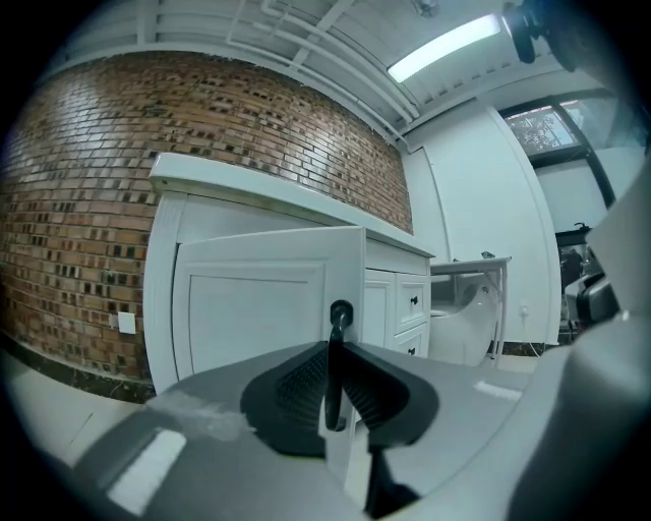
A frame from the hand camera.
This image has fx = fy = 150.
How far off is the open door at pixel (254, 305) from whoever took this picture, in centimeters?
around 14.6cm
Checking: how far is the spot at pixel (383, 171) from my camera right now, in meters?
around 1.379m
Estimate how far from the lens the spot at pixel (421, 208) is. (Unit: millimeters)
around 1518mm
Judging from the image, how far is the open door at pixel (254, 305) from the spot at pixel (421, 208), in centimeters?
around 189.4cm
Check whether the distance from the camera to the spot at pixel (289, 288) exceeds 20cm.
no
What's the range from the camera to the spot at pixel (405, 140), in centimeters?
around 156.5cm
